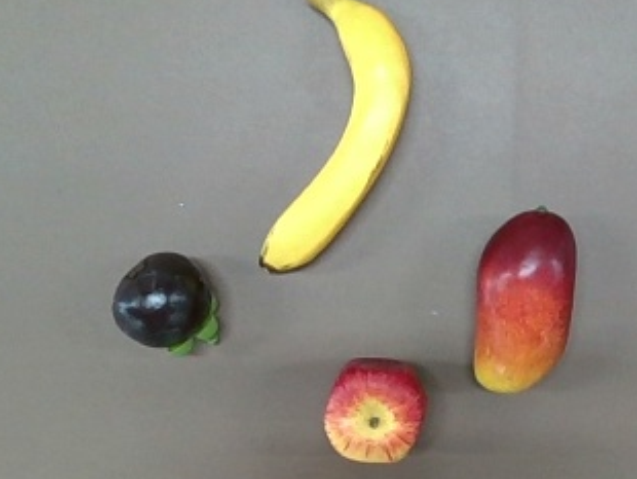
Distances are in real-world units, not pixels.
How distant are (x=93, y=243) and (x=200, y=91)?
0.424ft

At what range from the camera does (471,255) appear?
53.6cm

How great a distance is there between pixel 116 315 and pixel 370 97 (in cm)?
21.4

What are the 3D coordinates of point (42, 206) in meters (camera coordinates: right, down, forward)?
(-0.187, -0.022, 0.584)

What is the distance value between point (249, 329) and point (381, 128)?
0.169 meters

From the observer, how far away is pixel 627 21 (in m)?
0.506

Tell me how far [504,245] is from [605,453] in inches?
6.74

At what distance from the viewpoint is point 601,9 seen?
0.509m

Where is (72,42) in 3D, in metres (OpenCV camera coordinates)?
(-0.162, -0.132, 0.571)

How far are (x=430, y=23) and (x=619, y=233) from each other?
18.9 cm

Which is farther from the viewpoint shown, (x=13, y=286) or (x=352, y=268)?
(x=13, y=286)

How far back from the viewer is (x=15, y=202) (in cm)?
58.7

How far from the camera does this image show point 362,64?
512mm

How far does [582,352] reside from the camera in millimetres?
527

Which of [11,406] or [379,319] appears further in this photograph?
[11,406]

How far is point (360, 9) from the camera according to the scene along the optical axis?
1.704 ft

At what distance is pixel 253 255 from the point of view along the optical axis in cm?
56.2

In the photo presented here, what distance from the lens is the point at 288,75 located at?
54.8 centimetres

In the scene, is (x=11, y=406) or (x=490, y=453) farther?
(x=11, y=406)

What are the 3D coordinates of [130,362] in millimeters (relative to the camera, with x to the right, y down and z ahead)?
(-129, 88, 582)

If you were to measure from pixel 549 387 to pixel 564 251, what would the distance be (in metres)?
0.109
